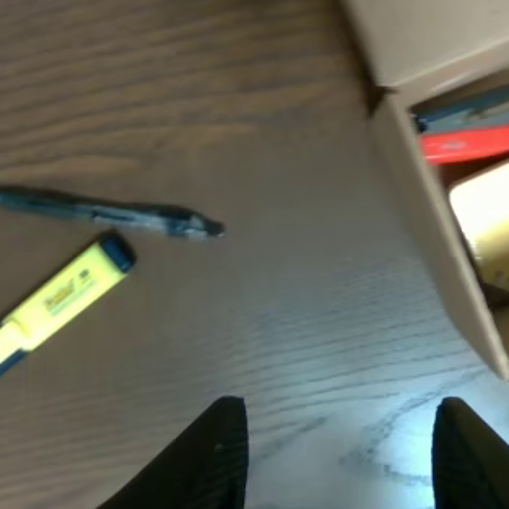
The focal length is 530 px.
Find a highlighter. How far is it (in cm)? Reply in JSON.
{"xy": [98, 269], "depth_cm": 30.4}
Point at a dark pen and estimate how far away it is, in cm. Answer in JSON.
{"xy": [171, 220], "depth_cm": 30.9}
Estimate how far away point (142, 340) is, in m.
0.32
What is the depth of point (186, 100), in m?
0.31
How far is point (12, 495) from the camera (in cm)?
33.0
